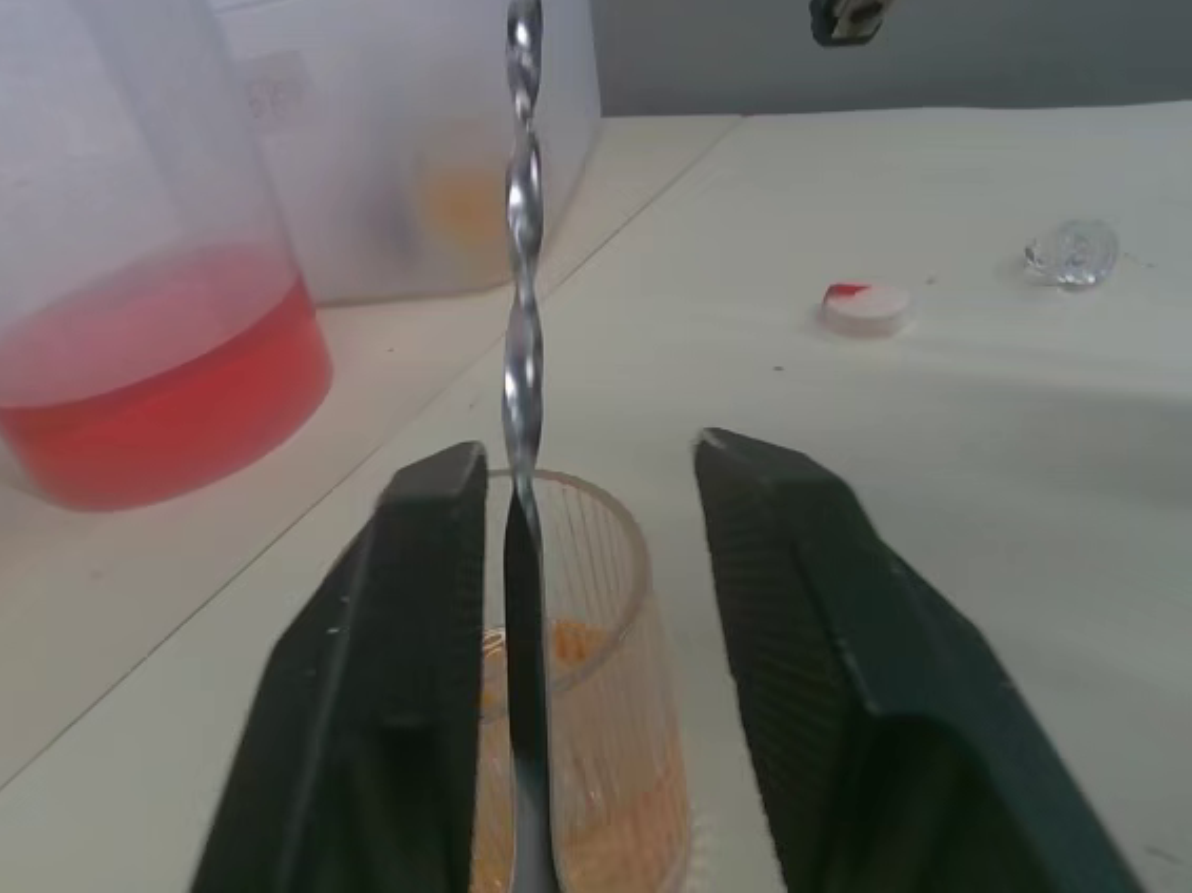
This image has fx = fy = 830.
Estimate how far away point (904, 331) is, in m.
0.37
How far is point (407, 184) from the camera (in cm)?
45.0
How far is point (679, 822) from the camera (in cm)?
19.4
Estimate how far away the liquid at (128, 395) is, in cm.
38.1
